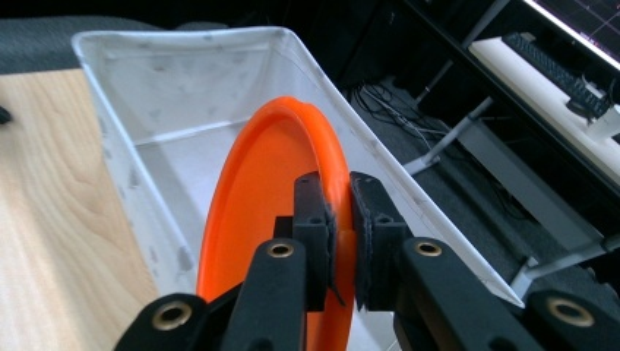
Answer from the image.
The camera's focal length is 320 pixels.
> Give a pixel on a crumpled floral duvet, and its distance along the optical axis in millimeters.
The camera can't see the crumpled floral duvet from here.
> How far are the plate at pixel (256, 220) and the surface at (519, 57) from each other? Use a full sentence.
The Euclidean distance from the plate at pixel (256, 220) to the surface at (519, 57) measures 1303 millimetres.
